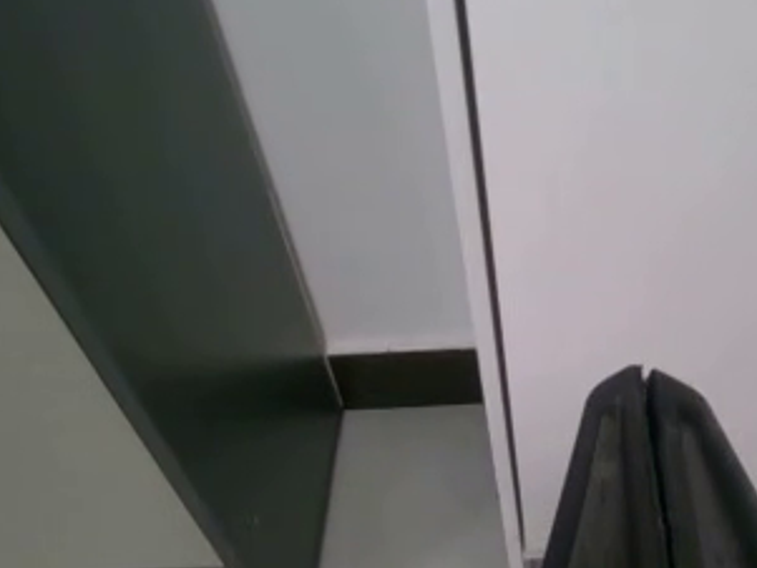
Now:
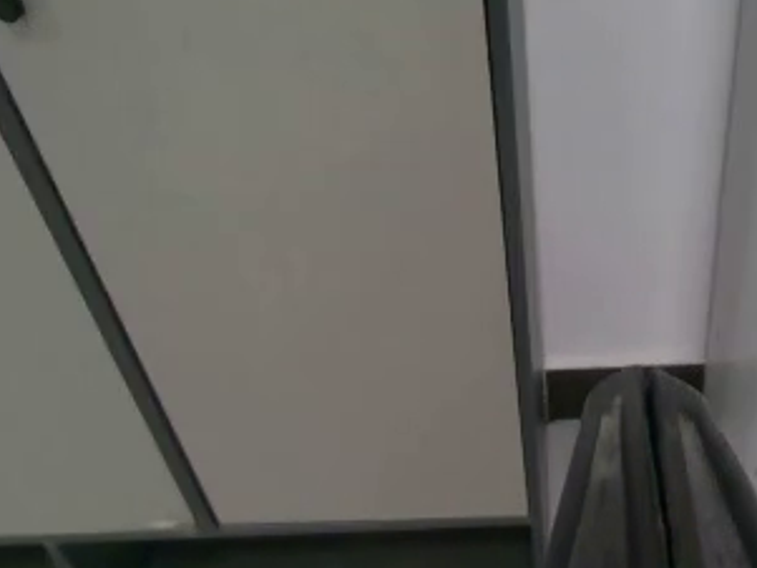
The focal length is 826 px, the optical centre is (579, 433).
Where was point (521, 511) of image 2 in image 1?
[210, 561]
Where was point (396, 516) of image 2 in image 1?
out of view
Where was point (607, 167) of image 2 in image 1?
[346, 129]
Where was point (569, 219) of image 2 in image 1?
[316, 191]
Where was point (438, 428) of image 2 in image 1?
[70, 485]
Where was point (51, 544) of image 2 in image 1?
out of view
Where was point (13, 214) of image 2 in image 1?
out of view
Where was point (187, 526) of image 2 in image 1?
out of view
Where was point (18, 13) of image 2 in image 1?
out of view
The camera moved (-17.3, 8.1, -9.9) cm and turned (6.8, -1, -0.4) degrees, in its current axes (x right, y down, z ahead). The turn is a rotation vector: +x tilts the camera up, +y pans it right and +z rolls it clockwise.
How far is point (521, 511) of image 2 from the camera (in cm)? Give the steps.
Match in image 1: (210, 561)
Lens distortion: small
Without the rotation = (210, 561) rotated by (-6.8, 1, 0.4) degrees = (217, 660)
Disparity in x = 217 - 521 = -304 px
Pixels from centre = 217 - 579 = -362 px
Depth = (focal length * move right - pixels from centre * move ahead) / disparity = (826 * (-17.3) - (-362) * (-9.9)) / (-304) = (-14289.8 - 3583.8) / (-304) = -17873.6 / (-304) = 58.8 cm
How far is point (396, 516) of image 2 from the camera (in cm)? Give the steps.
Match in image 1: out of view, so can't triangulate
Estimated depth: about 58.8 cm
